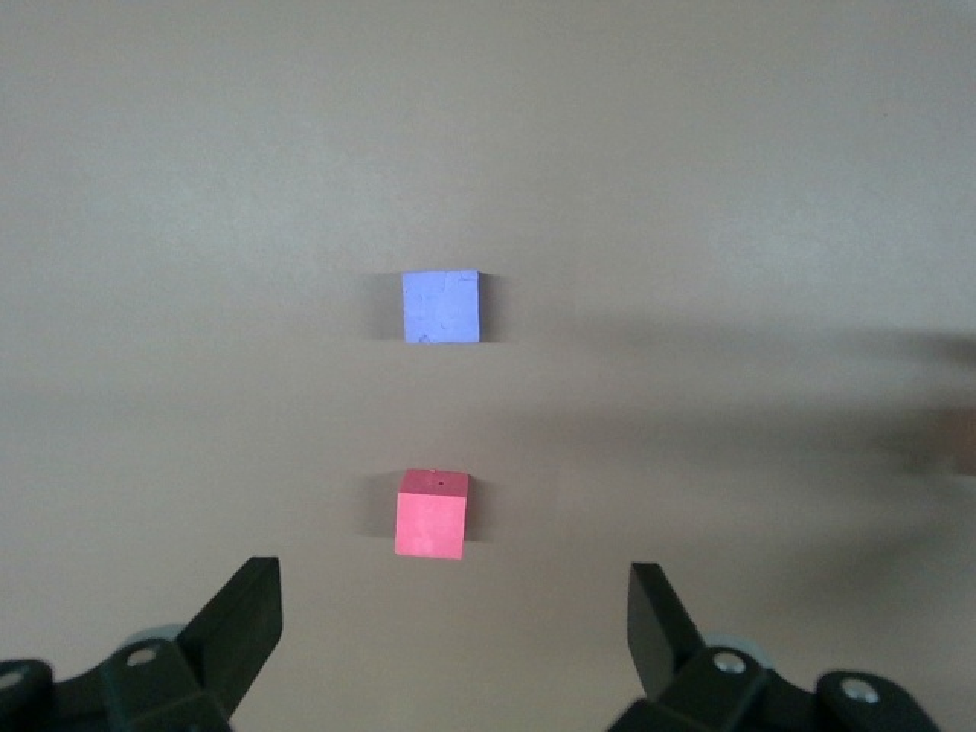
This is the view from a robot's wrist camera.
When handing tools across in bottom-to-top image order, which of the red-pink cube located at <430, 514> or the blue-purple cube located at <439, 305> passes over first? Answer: the red-pink cube
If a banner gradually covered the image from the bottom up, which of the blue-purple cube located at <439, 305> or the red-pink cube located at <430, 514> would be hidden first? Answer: the red-pink cube
